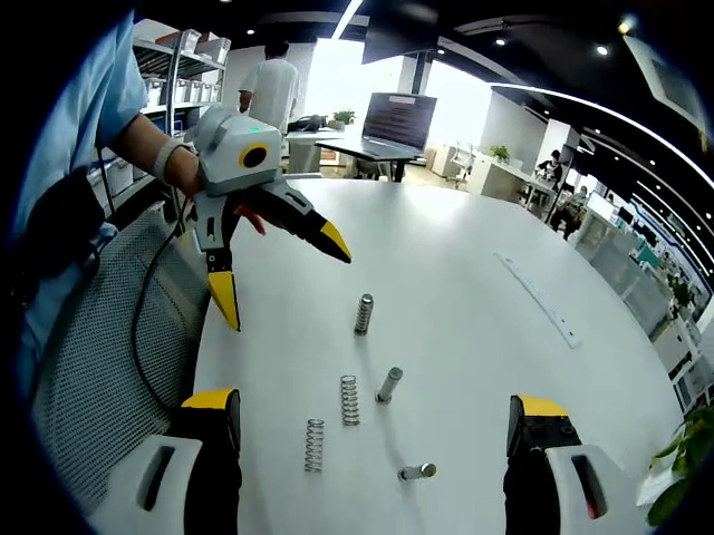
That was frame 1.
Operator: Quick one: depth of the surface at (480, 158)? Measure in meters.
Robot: approx. 3.102 m
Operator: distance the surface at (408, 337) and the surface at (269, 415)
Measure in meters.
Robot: approx. 0.188 m
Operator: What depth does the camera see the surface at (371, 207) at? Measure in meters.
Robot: approx. 0.580 m
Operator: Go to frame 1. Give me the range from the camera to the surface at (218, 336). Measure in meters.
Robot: approx. 0.242 m
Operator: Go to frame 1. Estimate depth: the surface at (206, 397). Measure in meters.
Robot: approx. 0.082 m
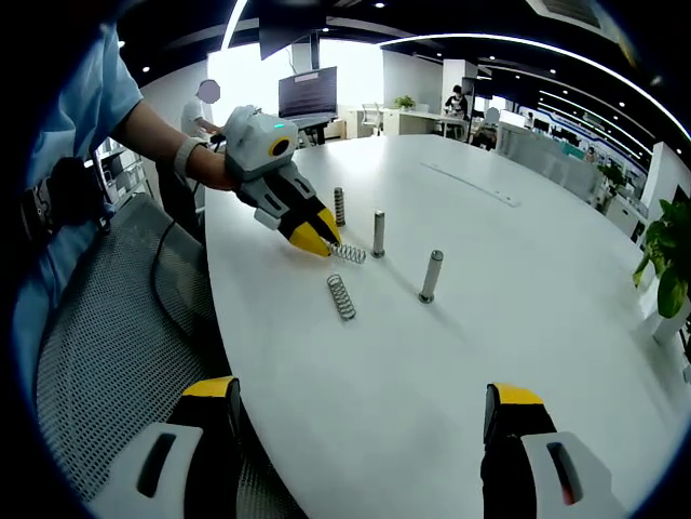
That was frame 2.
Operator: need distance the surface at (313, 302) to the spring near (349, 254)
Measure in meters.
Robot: approx. 0.072 m
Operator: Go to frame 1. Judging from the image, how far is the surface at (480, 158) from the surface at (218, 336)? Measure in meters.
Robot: approx. 4.062 m
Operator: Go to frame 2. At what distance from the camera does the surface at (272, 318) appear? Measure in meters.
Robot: approx. 0.217 m
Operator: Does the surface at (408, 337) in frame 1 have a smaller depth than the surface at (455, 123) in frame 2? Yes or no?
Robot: yes
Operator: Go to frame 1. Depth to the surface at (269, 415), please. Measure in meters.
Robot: approx. 0.189 m
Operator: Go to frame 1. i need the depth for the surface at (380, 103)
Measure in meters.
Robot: approx. 0.817 m
